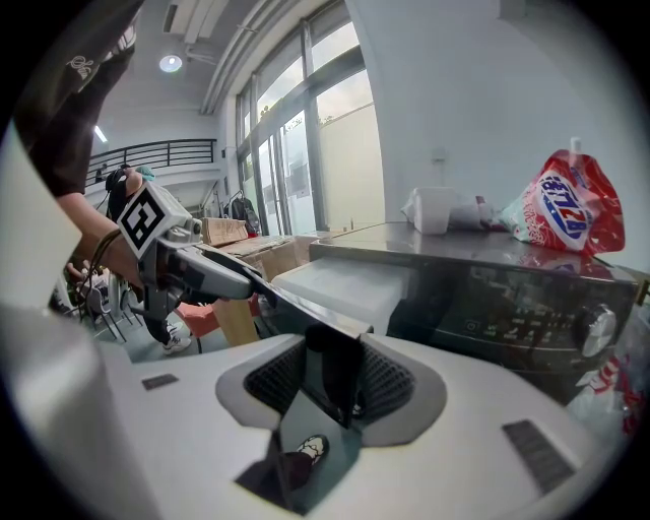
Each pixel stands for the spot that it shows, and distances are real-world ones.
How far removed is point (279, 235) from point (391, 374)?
8.802 ft

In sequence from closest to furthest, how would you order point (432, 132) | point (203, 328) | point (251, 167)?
point (432, 132), point (203, 328), point (251, 167)

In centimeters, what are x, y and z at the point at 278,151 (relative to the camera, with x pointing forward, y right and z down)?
(203.7, -81.2, -168.4)

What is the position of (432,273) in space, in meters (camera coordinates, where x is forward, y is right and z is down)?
(0.162, 0.121, 0.017)

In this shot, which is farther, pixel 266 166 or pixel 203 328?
pixel 266 166

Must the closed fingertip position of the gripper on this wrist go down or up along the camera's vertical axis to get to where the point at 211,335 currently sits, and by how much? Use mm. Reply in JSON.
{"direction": "down", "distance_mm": 613}

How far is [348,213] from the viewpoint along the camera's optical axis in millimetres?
1608

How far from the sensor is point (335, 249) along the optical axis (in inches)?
10.71

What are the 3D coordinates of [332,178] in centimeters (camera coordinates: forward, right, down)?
(161.4, 2.3, -92.0)

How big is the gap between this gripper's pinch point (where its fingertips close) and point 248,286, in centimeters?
10.4

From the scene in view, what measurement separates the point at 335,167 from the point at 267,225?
6.053ft

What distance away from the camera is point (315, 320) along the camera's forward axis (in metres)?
0.103

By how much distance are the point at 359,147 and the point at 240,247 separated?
55.96 inches

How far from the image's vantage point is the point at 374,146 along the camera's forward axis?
1.200 m

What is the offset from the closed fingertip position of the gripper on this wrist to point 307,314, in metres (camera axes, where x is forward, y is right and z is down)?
(0.001, -0.010, -0.012)

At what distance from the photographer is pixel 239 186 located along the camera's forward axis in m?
3.190

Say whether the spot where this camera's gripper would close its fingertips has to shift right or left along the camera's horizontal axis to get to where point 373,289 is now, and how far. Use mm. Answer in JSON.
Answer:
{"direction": "right", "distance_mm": 49}

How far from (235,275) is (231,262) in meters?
0.073

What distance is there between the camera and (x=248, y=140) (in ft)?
8.266

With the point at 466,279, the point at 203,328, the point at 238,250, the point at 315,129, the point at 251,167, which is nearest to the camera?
the point at 466,279

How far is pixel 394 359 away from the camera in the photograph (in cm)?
6.3

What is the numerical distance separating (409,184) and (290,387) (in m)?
1.138

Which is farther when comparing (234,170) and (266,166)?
(234,170)

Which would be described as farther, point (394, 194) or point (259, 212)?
point (259, 212)

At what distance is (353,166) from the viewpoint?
1398 millimetres

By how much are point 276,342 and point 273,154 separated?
2.833m

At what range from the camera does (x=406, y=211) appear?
425mm
